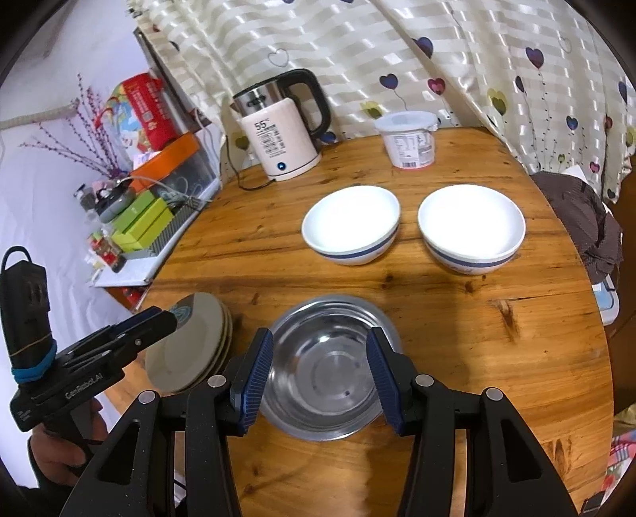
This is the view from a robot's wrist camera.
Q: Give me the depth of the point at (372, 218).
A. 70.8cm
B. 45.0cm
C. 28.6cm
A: C.
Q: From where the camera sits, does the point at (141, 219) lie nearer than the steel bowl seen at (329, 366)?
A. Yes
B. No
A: B.
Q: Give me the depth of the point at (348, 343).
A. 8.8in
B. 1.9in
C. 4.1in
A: A.
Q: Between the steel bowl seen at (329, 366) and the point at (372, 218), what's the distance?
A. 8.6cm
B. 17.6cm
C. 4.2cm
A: B.
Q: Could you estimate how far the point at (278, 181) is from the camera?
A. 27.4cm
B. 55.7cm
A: B.
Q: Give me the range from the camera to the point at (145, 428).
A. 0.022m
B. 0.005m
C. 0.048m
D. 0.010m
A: C.
